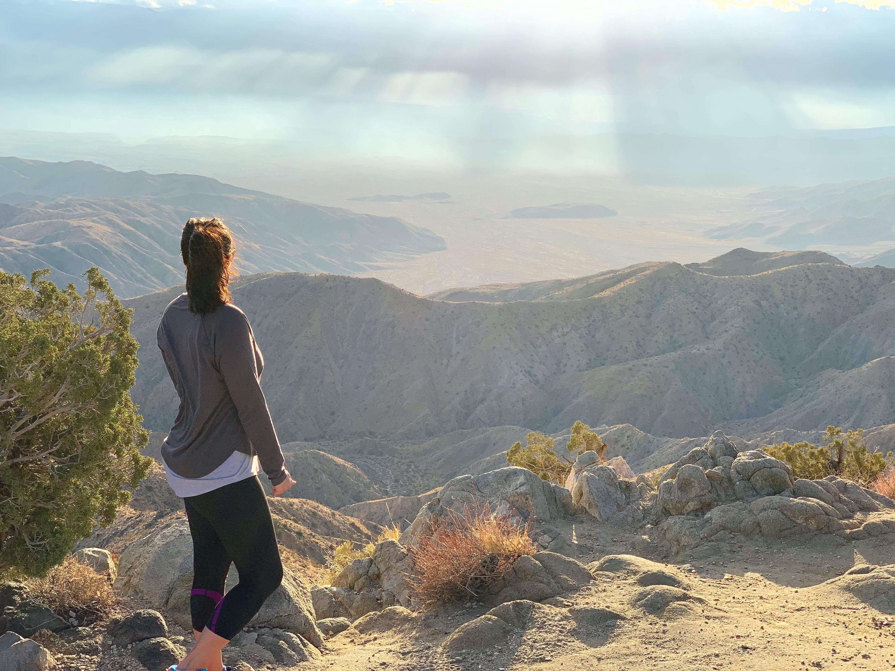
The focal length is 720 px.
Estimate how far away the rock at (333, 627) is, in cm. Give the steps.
Endpoints: (317, 626), (351, 624)
Physical size ~ 31.9 cm
Apparent size = sqrt((351 - 317)**2 + (626 - 624)**2) = 34 px
Distance = focal length * physical size / apparent size = 720 * 31.9 / 34 = 675.5 cm
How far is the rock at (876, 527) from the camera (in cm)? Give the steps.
Endpoints: (862, 529), (894, 526)
Physical size ~ 35.8 cm
Apparent size = sqrt((894 - 862)**2 + (529 - 526)**2) = 32 px
Distance = focal length * physical size / apparent size = 720 * 35.8 / 32 = 805.5 cm
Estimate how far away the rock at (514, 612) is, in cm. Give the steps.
Endpoints: (487, 613), (531, 613)
Physical size ~ 33.7 cm
Apparent size = 531 - 487 = 44 px
Distance = focal length * physical size / apparent size = 720 * 33.7 / 44 = 551.5 cm
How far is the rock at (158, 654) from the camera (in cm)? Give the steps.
Endpoints: (131, 653), (186, 653)
Physical size ~ 36.6 cm
Apparent size = 186 - 131 = 55 px
Distance = focal length * physical size / apparent size = 720 * 36.6 / 55 = 479.1 cm
